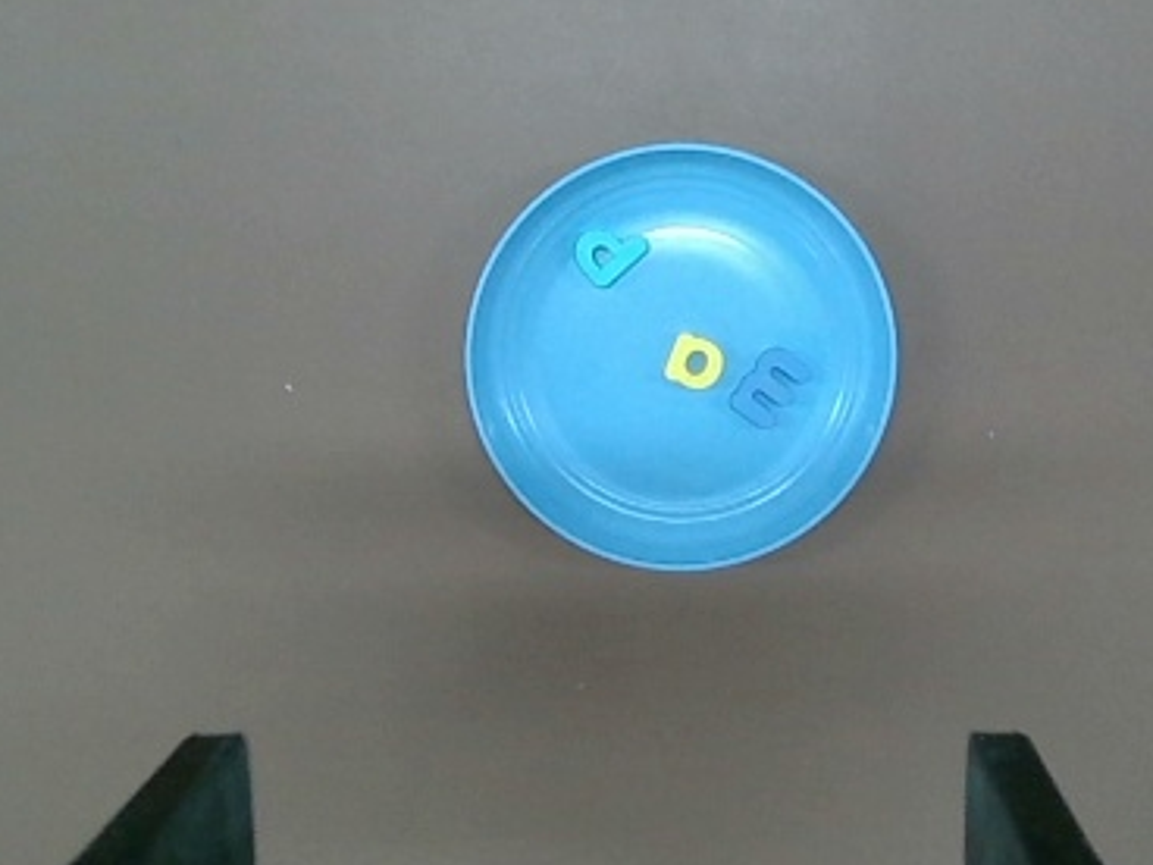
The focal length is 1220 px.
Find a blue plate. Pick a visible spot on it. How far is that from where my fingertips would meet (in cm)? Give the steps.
Where the fingertips would meet: pixel (613, 761), depth ≈ 16.4 cm
Blue plate: pixel (621, 481), depth ≈ 57.7 cm
Ahead = object depth - fingertip depth = 57.7 - 16.4 = 41.3 cm
Right of the fingertips ≈ -2.2 cm
Down from the fingertips ≈ 2.3 cm
Total distance = √(ahead² + right² + down²) = √(41.3² + (-2.2)² + 2.3²) = 41.4 cm
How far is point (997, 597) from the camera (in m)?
0.59
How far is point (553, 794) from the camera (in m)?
0.60
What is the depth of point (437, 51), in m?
0.57
